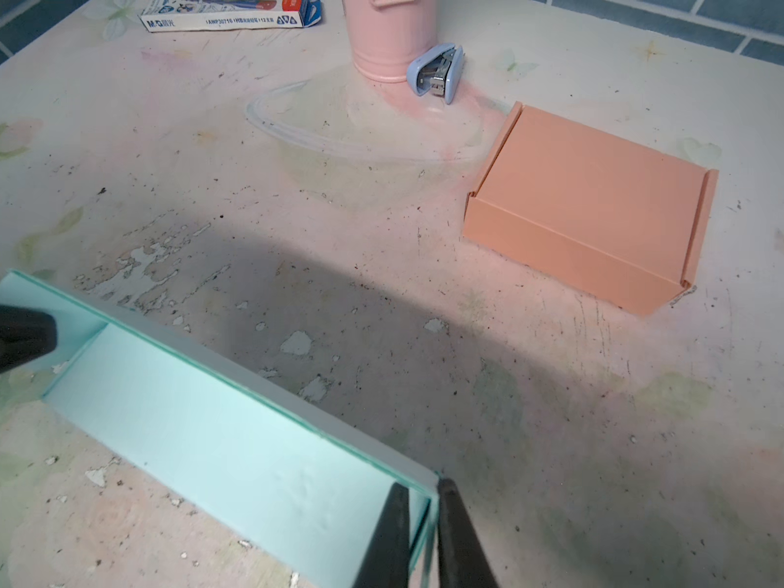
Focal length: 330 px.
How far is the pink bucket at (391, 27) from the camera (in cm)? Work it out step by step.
Physical size ≈ 8.5 cm
Edges: (350, 41), (435, 41)
Size in the image = 435 - 350 = 85 px
Distance from the camera = focal length × physical size / size in the image = 330 × 8.5 / 85 = 33.0 cm
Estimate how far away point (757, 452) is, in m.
0.210
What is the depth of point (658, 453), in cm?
21.1
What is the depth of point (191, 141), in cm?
32.3
